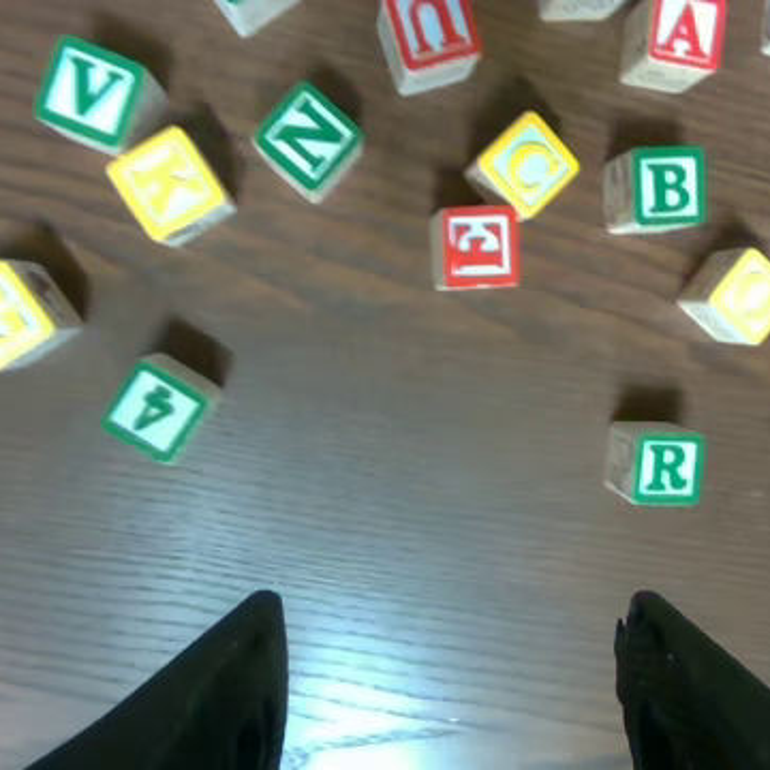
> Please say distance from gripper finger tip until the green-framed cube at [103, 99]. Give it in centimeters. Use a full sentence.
The separation between the fingertips and the green-framed cube at [103, 99] measures 22.7cm.
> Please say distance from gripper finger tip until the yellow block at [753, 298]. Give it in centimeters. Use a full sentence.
The separation between the fingertips and the yellow block at [753, 298] measures 23.7cm.
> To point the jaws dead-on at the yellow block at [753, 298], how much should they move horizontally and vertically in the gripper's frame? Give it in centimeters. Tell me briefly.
Go 12.6cm to the right and 2.0cm down.
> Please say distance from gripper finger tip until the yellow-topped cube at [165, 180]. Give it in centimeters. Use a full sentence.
The separation between the fingertips and the yellow-topped cube at [165, 180] measures 20.7cm.
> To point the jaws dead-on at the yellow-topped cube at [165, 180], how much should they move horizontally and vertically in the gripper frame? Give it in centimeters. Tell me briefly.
Move 9.9cm to the left and 3.0cm up.
